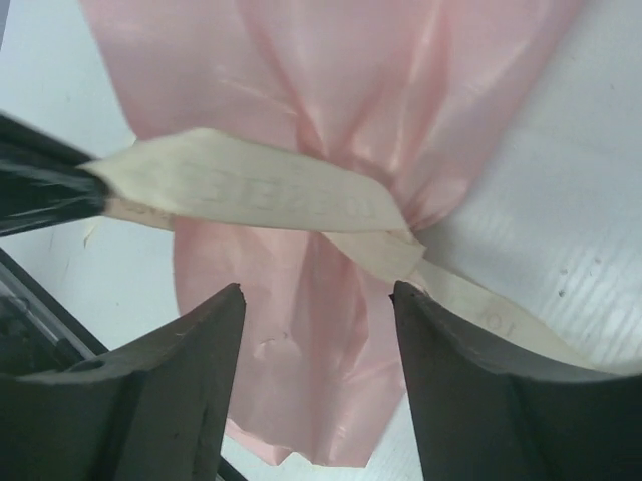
In this image, how far are the gripper's fingertips from the cream ribbon at pixel (206, 174)? Answer: 2.5 in.
